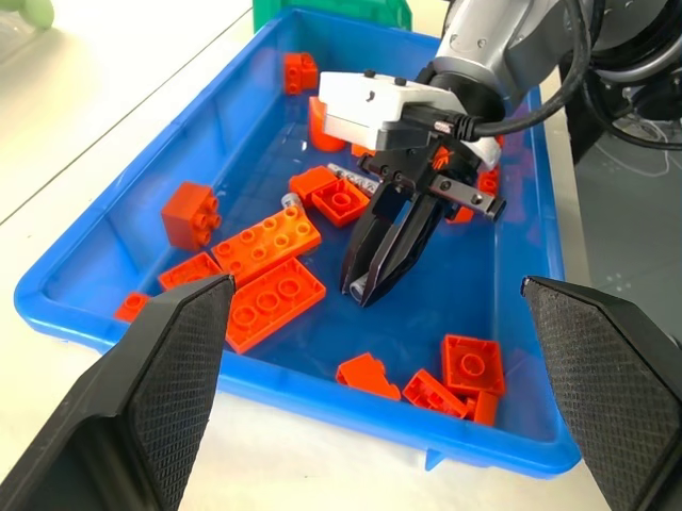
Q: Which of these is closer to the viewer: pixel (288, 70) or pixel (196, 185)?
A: pixel (196, 185)
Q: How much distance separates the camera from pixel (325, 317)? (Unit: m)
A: 0.239 m
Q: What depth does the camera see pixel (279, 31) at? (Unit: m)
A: 0.343 m
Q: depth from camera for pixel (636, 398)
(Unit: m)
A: 0.065 m
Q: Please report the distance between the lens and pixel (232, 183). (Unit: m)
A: 0.297 m
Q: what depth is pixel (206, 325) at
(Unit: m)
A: 0.084 m
